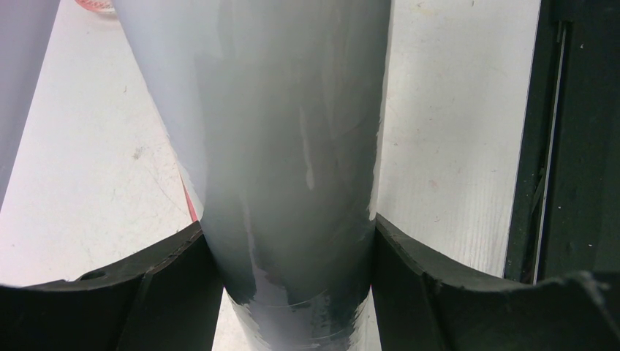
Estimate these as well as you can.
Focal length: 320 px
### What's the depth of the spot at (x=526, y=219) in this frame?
approx. 272 mm

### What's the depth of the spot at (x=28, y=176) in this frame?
approx. 494 mm

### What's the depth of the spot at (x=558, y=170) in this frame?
approx. 269 mm

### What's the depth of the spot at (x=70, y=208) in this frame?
approx. 454 mm

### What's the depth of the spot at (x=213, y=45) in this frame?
approx. 59 mm

